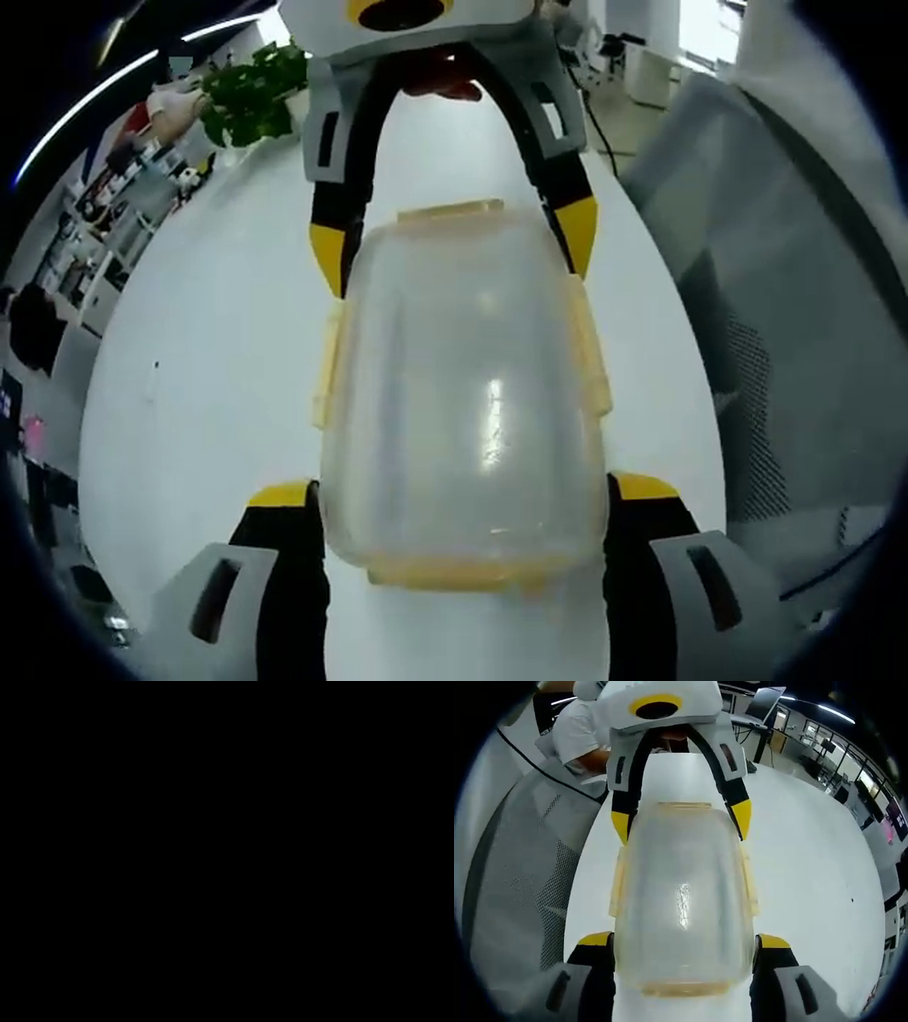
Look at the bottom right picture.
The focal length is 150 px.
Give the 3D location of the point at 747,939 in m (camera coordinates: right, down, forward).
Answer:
(0.051, 0.060, 0.098)

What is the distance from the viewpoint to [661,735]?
10.1 cm

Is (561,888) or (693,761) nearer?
(561,888)

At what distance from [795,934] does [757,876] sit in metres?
0.113

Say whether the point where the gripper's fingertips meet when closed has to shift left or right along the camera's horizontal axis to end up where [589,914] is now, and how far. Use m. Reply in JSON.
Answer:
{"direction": "left", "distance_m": 0.139}

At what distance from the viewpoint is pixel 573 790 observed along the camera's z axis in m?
0.214

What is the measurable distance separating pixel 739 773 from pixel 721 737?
0.035 m

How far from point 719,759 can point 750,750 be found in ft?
9.941

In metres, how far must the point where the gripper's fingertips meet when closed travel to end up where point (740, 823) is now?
0.103

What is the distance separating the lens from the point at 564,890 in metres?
0.195

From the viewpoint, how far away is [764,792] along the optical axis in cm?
30.8

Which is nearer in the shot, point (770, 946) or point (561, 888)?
point (770, 946)

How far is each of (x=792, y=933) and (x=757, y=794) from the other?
301 millimetres

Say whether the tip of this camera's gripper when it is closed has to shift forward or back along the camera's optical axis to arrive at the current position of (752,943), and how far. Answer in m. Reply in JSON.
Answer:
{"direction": "back", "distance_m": 0.031}

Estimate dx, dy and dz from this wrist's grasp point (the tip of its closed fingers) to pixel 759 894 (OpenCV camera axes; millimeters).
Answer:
(99, -10, 61)

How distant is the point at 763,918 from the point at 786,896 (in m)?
0.058

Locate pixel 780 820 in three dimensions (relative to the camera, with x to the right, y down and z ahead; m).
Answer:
(0.210, -0.090, 0.261)

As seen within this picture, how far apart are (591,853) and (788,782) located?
1.964ft

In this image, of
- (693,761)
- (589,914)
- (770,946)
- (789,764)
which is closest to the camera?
(770,946)

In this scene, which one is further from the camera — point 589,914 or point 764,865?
point 764,865

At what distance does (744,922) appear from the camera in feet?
0.344

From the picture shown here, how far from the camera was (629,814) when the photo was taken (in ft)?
0.435

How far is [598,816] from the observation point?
0.838 feet

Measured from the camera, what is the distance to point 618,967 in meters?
0.087

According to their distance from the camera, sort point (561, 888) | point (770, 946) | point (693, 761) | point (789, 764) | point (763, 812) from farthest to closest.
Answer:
point (789, 764), point (693, 761), point (763, 812), point (561, 888), point (770, 946)

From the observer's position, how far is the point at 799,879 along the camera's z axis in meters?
0.198

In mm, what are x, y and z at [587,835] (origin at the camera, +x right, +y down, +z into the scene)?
(-186, -54, 248)
